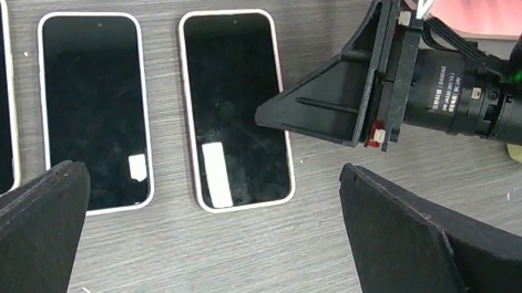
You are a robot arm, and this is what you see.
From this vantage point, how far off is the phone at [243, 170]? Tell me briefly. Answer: 14.0 inches, roughly.
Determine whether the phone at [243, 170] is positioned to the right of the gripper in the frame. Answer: Yes.
